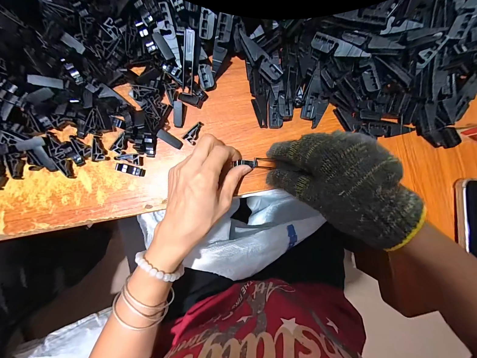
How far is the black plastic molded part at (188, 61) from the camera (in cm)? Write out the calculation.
Edges: (192, 29), (189, 93)
Actual span ~ 7.4 cm
Span in pixels = sqrt((192 - 189)**2 + (93 - 29)**2) = 64 px
Focal length ~ 210 px
Depth = focal length * actual span / span in pixels = 210 * 7.4 / 64 = 24.3 cm
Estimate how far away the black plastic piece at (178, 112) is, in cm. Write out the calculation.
Edges: (177, 100), (177, 127)
Actual span ~ 3.4 cm
Span in pixels = 127 - 100 = 27 px
Depth = focal length * actual span / span in pixels = 210 * 3.4 / 27 = 26.4 cm
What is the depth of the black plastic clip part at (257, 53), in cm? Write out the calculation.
Edges: (238, 31), (280, 79)
Actual span ~ 7.3 cm
Span in pixels = sqrt((280 - 238)**2 + (79 - 31)**2) = 64 px
Depth = focal length * actual span / span in pixels = 210 * 7.3 / 64 = 24.0 cm
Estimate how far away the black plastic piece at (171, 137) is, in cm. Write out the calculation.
Edges: (157, 131), (182, 146)
Actual span ~ 3.6 cm
Span in pixels = sqrt((182 - 157)**2 + (146 - 131)**2) = 29 px
Depth = focal length * actual span / span in pixels = 210 * 3.6 / 29 = 26.1 cm
